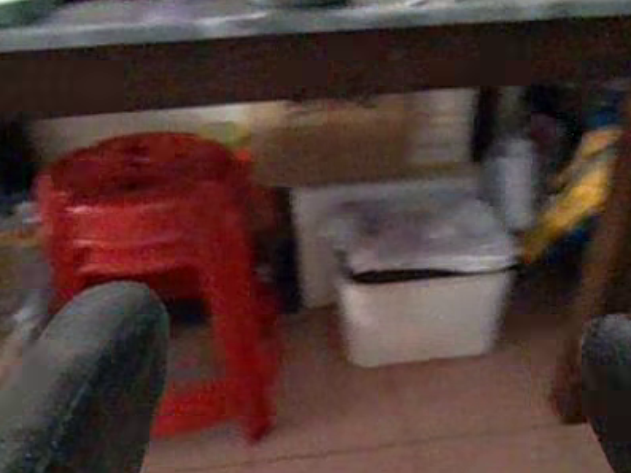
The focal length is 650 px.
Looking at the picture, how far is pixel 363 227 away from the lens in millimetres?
1158

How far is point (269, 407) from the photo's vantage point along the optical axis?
1.088 m

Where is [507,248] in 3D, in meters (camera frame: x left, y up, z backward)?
(-0.335, -0.022, -1.114)

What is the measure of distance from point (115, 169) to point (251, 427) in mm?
478

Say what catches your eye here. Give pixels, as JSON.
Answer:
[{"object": "white bin", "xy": [421, 275]}]

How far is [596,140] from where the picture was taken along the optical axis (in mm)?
1096

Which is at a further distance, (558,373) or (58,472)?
(558,373)

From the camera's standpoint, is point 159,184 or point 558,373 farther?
point 558,373

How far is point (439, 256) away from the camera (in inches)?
43.32

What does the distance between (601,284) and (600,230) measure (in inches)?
3.13

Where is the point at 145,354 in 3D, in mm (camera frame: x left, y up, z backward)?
(24, -17, -91)

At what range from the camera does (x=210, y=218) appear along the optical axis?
0.927 meters

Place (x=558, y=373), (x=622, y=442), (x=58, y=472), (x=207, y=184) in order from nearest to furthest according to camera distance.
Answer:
(x=58, y=472) < (x=622, y=442) < (x=207, y=184) < (x=558, y=373)

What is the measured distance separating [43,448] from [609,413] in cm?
7.5

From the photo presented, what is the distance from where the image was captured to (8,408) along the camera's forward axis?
0.067 m

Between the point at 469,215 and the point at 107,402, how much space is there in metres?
1.158

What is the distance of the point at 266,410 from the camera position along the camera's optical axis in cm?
108.2

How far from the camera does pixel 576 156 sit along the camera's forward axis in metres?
1.156
